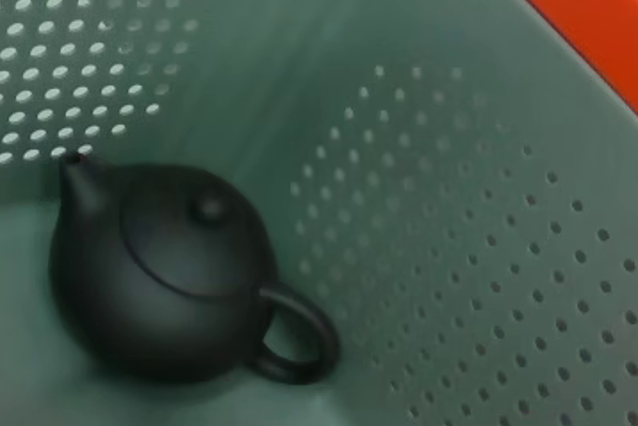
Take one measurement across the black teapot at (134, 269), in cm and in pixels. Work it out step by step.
Real size ≈ 8.2 cm
Edges: (50, 260), (286, 286)
Size in the image = √((286 - 50)² + (286 - 260)²) = 237 px
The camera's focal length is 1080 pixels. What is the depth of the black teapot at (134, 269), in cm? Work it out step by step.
Distance from the camera = focal length × real size / size in the image = 1080 × 8.2 / 237 = 37.4 cm
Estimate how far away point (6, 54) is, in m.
0.339
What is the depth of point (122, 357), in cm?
35.5
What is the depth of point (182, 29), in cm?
36.1
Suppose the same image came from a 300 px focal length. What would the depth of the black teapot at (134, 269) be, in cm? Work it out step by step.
Distance from the camera = focal length × real size / size in the image = 300 × 8.2 / 237 = 10.4 cm
